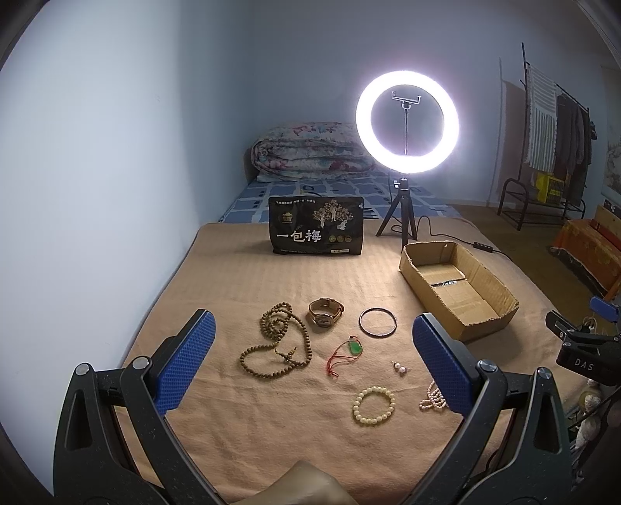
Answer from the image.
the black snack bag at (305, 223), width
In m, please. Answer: 0.145
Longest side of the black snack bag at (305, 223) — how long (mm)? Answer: 237
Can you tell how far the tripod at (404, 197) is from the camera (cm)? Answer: 59.2
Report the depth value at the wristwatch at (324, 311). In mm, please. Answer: 443
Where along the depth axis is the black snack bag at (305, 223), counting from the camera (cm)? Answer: 59.7
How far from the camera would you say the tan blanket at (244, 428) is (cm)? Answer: 24.0
